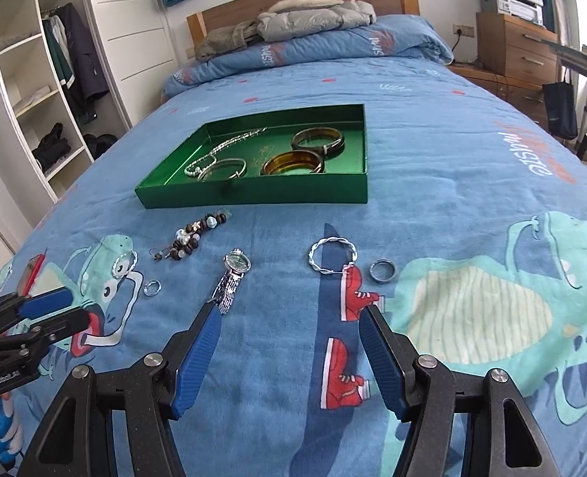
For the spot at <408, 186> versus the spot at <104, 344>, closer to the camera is the spot at <104, 344>.
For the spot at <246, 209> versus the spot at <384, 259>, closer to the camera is the spot at <384, 259>.
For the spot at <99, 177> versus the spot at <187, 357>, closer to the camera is the spot at <187, 357>.
